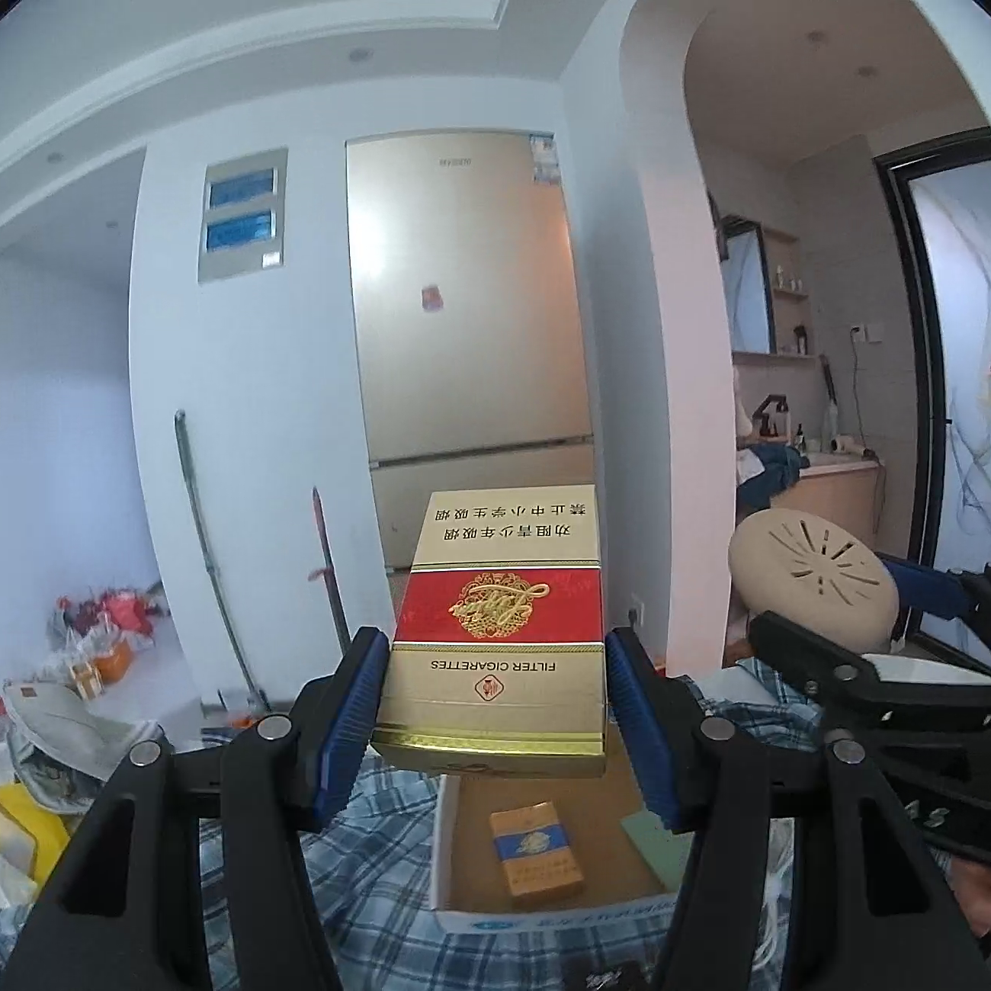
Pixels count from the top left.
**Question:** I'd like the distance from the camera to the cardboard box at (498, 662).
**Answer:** about 0.111 metres

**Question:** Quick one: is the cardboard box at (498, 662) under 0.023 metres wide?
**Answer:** no

